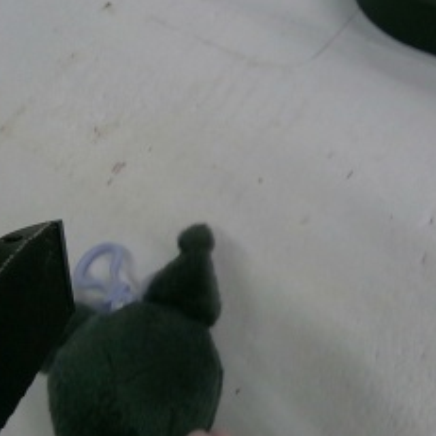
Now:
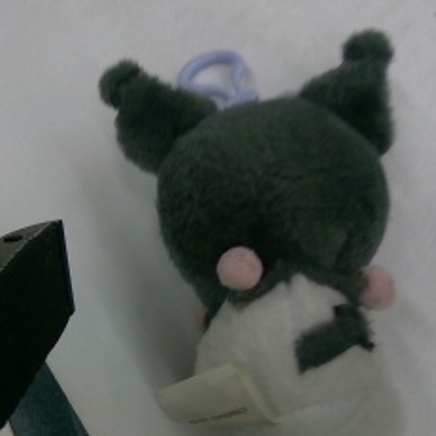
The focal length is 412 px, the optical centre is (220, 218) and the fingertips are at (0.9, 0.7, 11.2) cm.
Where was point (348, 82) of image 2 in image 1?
[179, 274]
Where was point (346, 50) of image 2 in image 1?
[180, 243]
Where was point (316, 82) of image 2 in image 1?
[158, 276]
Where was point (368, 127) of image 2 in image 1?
[197, 308]
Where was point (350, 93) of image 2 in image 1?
[180, 283]
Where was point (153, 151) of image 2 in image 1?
[44, 361]
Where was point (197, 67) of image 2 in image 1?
[88, 260]
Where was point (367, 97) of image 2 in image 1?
[193, 284]
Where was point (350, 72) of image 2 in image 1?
[180, 265]
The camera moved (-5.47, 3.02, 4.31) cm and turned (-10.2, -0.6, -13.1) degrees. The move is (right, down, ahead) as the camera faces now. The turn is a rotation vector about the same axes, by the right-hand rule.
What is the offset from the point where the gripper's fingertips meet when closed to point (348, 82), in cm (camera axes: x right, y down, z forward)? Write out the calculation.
In image 1: (179, 274)
Lens distortion: small
Corrected for the turn = (179, 274) rotated by (10.2, 0.6, 13.1) degrees = (180, 191)
Shift in x = 180 − 348 = -168 px
Pixels from centre = 180 − 220 = -40 px
Depth = (focal length × move right − pixels from centre × move ahead) / shift = (412 × (-5.47) − (-40) × 4.31) / (-168) = (-2253.64 − (-172.4)) / (-168) = -2081.24 / (-168) = 12.4 cm
Right of the camera = (x − centre x) × depth / focal length = (348 − 220) × 12.4 / 412 = 3.9 cm
Down from the camera = (y − centre y) × depth / focal length = (82 − 218) × 12.4 / 412 = -4.1 cm
Offset = (right, down, depth) − fingertips = (3.9, -4.1, 12.4) − (0.9, 0.7, 11.2) = (3.0, -4.8, 1.2) cm
Would the fingertips close on that exact spot? no
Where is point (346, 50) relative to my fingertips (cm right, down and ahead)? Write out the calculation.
In image 1: (180, 243)
Lens distortion: small
Corrected for the turn = (180, 243) rotated by (10.2, 0.6, 13.1) degrees = (188, 161)
Shift in x = 188 − 346 = -158 px
Pixels from centre = 188 − 220 = -32 px
Depth = (focal length × move right − pixels from centre × move ahead) / shift = (412 × (-5.47) − (-32) × 4.31) / (-158) = (-2253.64 − (-137.92)) / (-158) = -2115.72 / (-158) = 13.4 cm
Right of the camera = (x − centre x) × depth / focal length = (346 − 220) × 13.4 / 412 = 4.1 cm
Down from the camera = (y − centre y) × depth / focal length = (50 − 218) × 13.4 / 412 = -5.5 cm
Offset = (right, down, depth) − fingertips = (4.1, -5.5, 13.4) − (0.9, 0.7, 11.2) = (3.2, -6.2, 2.2) cm
Would the fingertips close on that exact spot? no
